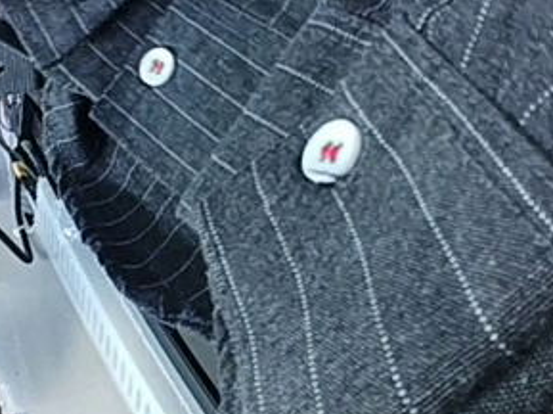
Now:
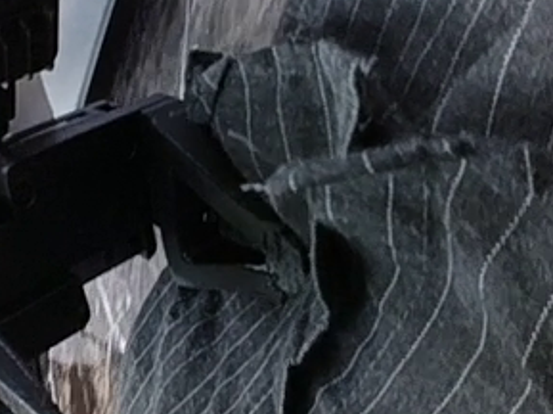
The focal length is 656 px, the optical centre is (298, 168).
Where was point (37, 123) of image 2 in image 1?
moved
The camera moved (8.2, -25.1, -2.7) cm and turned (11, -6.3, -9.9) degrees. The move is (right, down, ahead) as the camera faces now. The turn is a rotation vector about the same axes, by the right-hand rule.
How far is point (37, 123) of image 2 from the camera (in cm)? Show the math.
In image 1: it moved, so can't triangulate
Depth by eye ~ 21.0 cm
